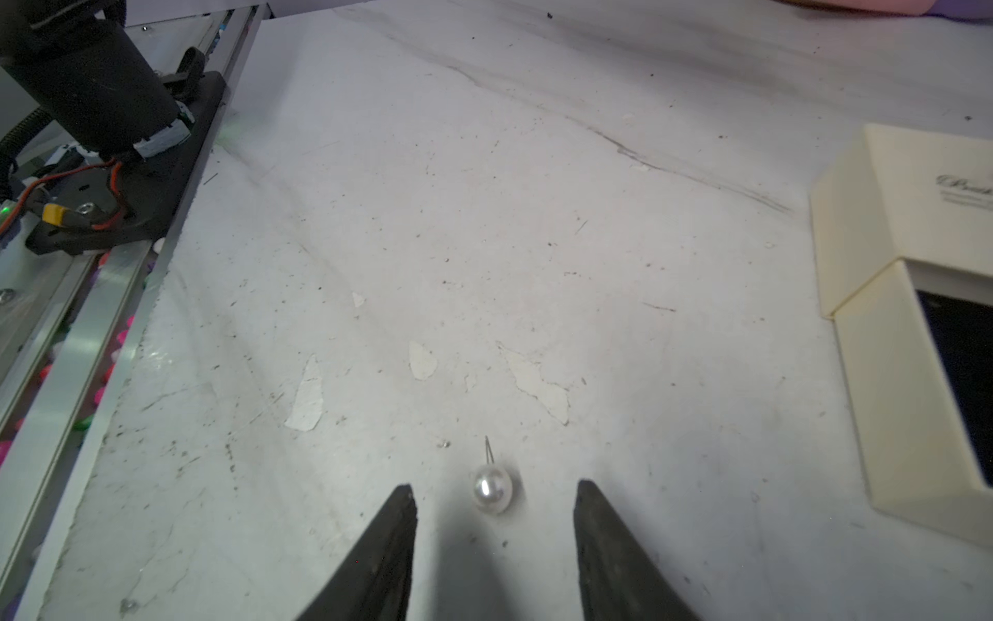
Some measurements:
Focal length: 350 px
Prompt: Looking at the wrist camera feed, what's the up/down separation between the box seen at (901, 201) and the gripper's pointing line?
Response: Move 2.5 in up.

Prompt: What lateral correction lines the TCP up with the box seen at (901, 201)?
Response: About 5.8 in to the right, I think.

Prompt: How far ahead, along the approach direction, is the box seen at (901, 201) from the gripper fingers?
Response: Approximately 2.6 in.

